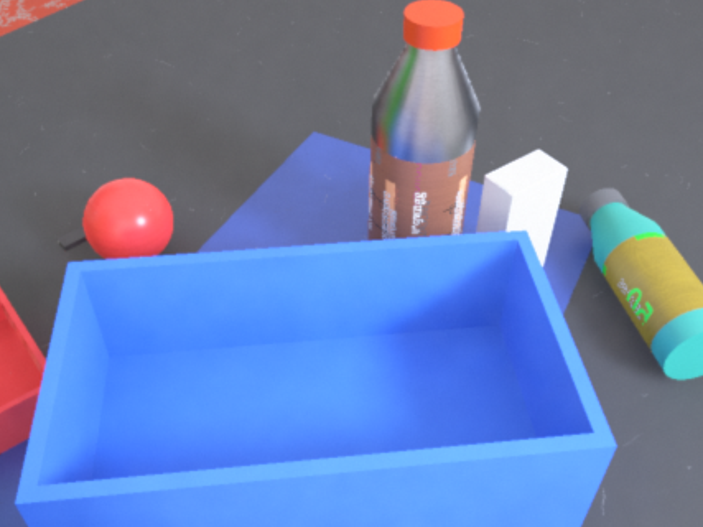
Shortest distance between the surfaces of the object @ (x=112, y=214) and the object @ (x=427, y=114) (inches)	5.1
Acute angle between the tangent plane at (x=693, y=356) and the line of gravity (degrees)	0
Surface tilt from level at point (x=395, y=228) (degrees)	90
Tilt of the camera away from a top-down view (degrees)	45
